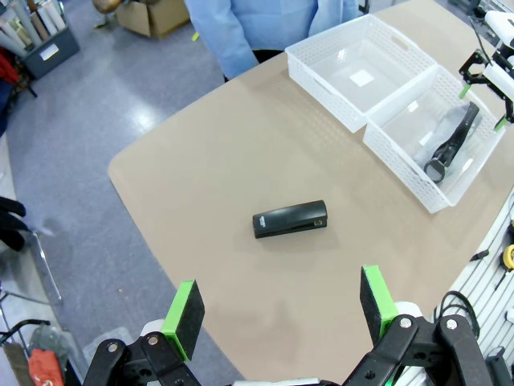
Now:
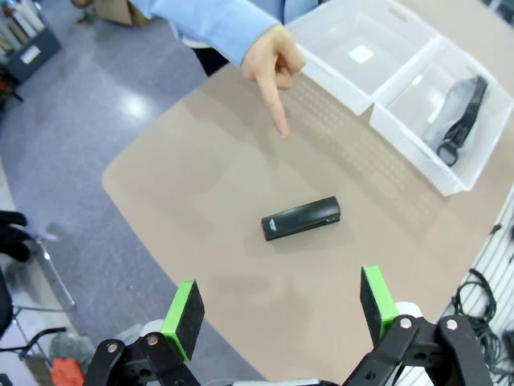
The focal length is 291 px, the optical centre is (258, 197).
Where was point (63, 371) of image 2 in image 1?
[41, 363]
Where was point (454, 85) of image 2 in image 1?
[448, 112]
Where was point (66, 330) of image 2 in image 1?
[49, 323]
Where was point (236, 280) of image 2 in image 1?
[223, 273]
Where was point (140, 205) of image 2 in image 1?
[140, 195]
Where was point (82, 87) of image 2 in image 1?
[95, 91]
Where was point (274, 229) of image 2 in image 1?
[263, 225]
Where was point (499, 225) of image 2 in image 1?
[487, 252]
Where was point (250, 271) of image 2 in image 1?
[237, 266]
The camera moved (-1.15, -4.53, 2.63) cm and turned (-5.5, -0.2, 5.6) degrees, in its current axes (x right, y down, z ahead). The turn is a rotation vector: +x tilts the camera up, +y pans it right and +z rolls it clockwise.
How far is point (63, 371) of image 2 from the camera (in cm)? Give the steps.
Match in image 1: (41, 363)
Lens distortion: too large to triangulate
Depth: about 98.4 cm
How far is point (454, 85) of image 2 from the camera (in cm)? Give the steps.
Match in image 1: (448, 112)
Lens distortion: too large to triangulate
Depth: about 50.3 cm
